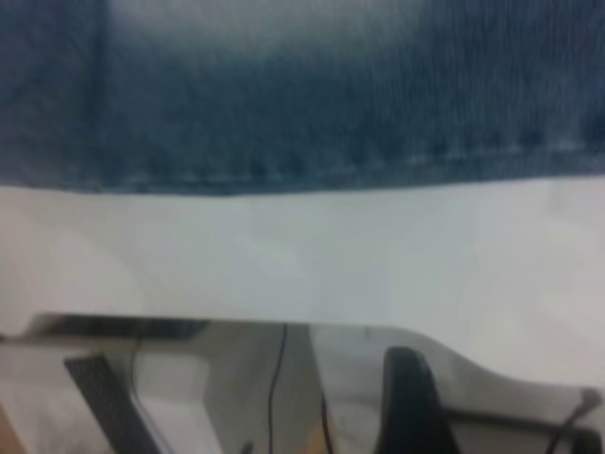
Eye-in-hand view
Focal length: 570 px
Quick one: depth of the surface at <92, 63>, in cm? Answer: 29.8 centimetres
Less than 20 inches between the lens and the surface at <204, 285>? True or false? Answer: true
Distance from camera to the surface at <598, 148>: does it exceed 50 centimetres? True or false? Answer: false
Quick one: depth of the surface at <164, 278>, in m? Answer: 0.345 metres
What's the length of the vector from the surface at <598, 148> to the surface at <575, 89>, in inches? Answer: 0.9 inches
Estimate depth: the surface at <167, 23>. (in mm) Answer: 263 millimetres
